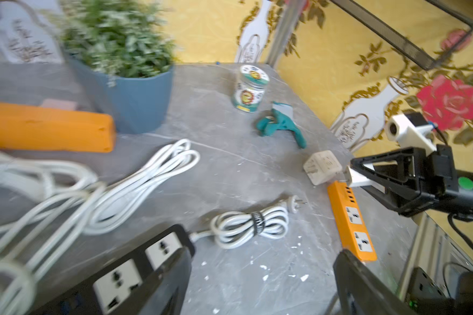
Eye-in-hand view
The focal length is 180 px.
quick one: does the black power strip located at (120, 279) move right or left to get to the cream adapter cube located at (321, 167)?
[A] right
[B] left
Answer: A
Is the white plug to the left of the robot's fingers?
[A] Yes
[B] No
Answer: B
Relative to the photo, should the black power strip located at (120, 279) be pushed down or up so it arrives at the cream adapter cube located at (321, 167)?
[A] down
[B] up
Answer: B
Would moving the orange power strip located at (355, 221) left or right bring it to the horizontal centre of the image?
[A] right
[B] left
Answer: B
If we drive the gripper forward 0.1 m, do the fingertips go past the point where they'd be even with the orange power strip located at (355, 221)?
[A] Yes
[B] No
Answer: B
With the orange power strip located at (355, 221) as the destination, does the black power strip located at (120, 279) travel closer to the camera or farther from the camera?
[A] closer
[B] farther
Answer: B
